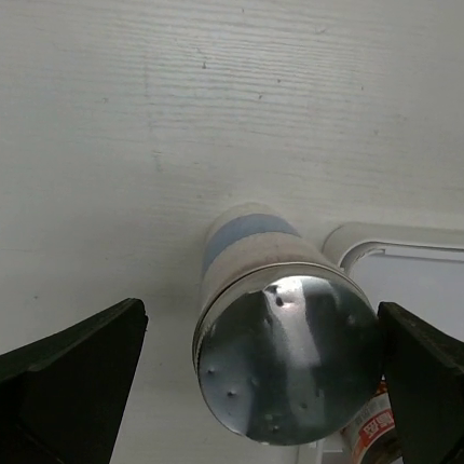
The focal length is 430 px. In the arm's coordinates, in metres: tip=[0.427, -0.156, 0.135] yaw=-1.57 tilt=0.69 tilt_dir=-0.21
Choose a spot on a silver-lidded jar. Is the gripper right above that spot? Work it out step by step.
Silver-lidded jar: at (287, 342)
Spot straight below the gripper: (258, 310)
Error right in the picture ≈ 0.004 m
Error up in the picture ≈ 0.000 m
Picture right, in the arm's axes = (cos(yaw), sin(yaw)) = (cos(-1.57), sin(-1.57)) = (0.001, -1.000)
Picture up, in the arm's axes = (-sin(yaw), cos(yaw)) = (1.000, 0.001)
Move = error right × picture right + error up × picture up = 0.004 × (0.001, -1.000) + 0.000 × (1.000, 0.001) = (0.000, -0.004) m
New position = tip + move = (0.427, -0.156) + (0.000, -0.004) = (0.427, -0.160) m
Length of the move = √(0.000² + (-0.004)²) = 0.004 m
Lined up (within 0.02 m)? 0.004 < 0.02, so yes
